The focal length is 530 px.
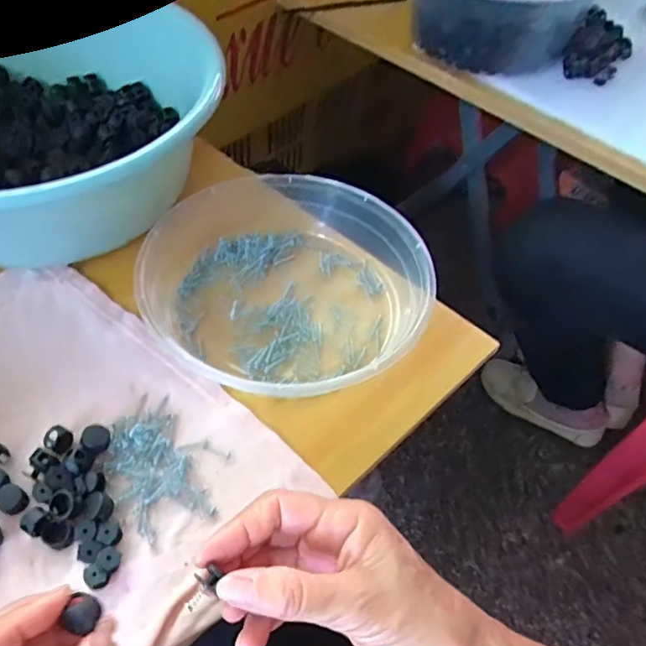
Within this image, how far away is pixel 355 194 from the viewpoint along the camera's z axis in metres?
0.447

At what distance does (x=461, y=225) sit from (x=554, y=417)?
1.205 ft

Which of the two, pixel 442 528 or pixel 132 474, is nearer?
pixel 132 474

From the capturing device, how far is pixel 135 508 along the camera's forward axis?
29.3cm

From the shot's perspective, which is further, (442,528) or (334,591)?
(442,528)

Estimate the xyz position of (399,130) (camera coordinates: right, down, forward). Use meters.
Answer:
(0.137, -0.348, 1.134)

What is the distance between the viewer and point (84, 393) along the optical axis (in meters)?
0.346

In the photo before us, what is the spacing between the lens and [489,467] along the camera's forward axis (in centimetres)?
92.7

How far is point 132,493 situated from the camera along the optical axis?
0.298 meters

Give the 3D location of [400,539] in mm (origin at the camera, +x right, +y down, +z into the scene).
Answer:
(35, 99, 229)

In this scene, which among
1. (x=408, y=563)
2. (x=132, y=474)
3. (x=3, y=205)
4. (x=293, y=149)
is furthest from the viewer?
(x=293, y=149)

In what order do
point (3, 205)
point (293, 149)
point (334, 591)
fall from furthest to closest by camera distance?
point (293, 149)
point (3, 205)
point (334, 591)

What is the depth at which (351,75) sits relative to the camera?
1053mm

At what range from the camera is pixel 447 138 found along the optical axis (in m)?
1.110

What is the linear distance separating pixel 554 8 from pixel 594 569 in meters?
0.762

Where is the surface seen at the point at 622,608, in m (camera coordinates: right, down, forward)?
(0.468, 0.450, 0.800)

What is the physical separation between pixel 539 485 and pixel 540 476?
0.018 m

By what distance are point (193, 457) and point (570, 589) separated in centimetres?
76.4

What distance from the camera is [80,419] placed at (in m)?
0.328

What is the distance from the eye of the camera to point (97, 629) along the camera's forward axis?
0.627ft

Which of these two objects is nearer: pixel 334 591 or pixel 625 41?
pixel 334 591

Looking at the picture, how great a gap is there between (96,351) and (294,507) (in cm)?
21.3

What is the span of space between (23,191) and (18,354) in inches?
4.62
